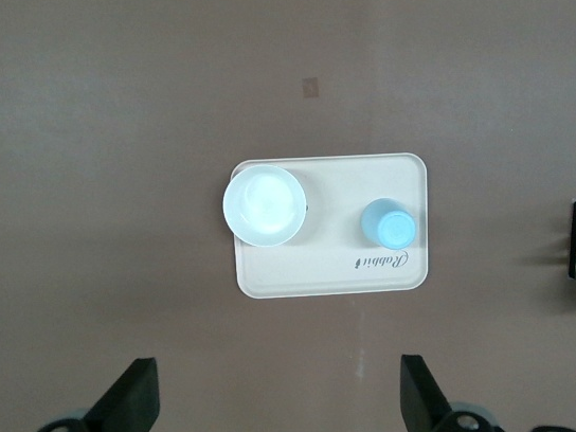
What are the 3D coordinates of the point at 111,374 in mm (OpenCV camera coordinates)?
(-287, 258, 683)

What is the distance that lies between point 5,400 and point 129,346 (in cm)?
21.9

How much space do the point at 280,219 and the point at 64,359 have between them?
420 millimetres

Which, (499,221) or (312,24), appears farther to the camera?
(499,221)

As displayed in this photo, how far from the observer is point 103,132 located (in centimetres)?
63.3

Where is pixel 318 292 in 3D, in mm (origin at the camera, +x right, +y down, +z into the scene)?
(49, 124, 665)

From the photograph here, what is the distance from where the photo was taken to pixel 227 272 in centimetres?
66.2

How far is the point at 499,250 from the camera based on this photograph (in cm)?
65.5

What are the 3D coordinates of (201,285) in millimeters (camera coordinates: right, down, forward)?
(-137, 111, 665)

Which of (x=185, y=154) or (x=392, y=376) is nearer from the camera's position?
(x=185, y=154)

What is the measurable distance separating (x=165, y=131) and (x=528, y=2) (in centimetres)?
59.0

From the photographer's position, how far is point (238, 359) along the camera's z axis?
0.681 meters

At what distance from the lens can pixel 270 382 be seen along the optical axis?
0.686 meters

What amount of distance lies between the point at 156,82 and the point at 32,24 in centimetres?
19.5

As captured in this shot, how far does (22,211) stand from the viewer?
2.131 ft

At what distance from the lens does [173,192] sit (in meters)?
0.645

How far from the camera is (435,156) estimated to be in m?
0.635

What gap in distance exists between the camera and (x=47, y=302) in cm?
66.8

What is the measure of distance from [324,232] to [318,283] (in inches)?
3.29

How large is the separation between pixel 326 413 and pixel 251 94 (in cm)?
53.6
